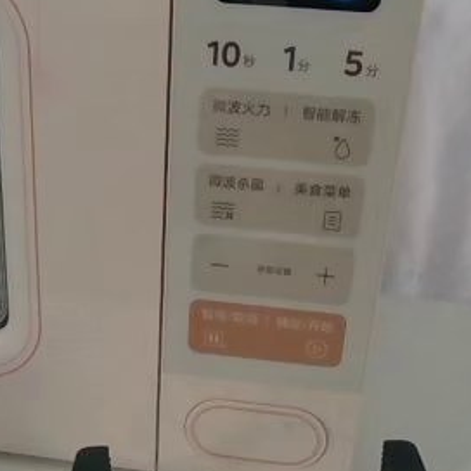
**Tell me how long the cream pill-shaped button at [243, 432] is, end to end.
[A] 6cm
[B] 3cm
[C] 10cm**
A

